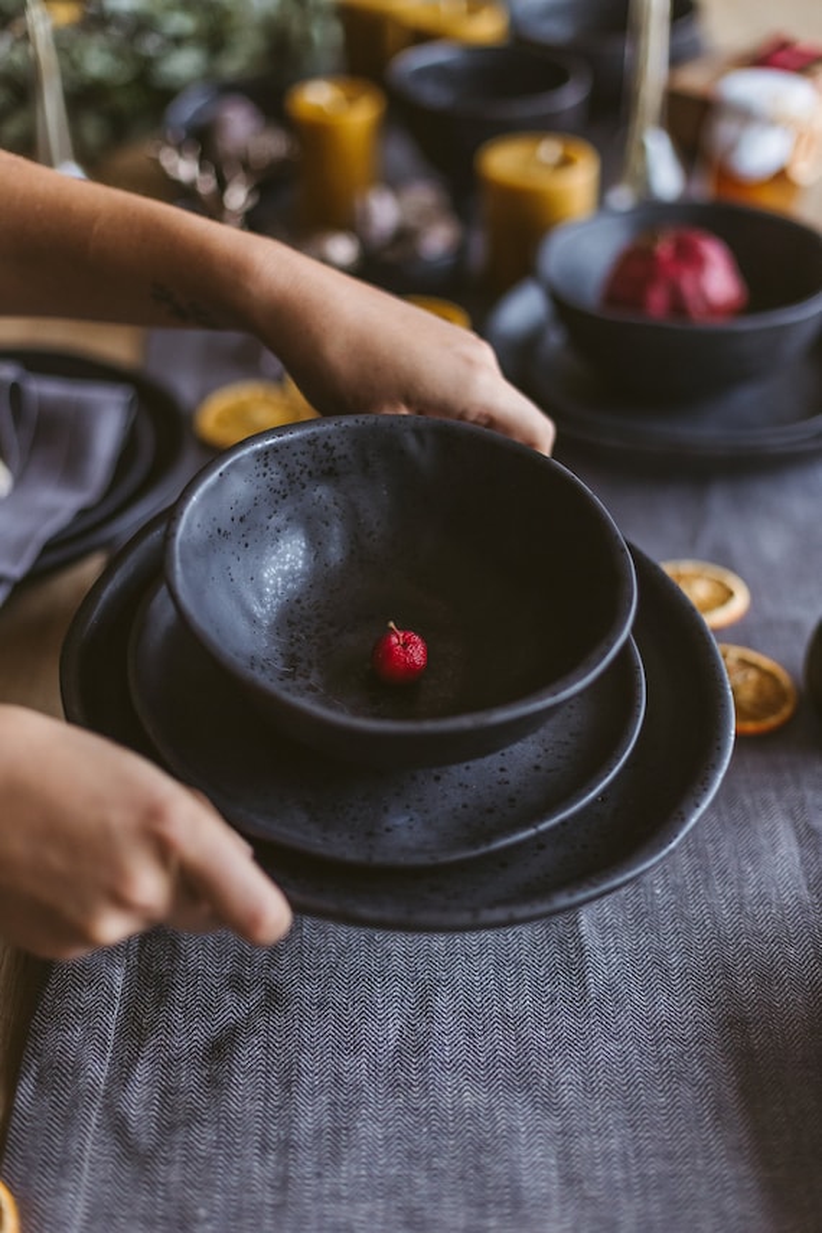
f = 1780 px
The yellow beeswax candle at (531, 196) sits 39.8 in from the camera.
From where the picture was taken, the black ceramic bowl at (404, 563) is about 28.6 in away.
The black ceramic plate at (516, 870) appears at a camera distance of 24.8 in.
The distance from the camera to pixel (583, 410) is 35.3 in.
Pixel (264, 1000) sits 26.4 in from the camera.
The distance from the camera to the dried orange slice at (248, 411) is 36.7 in.
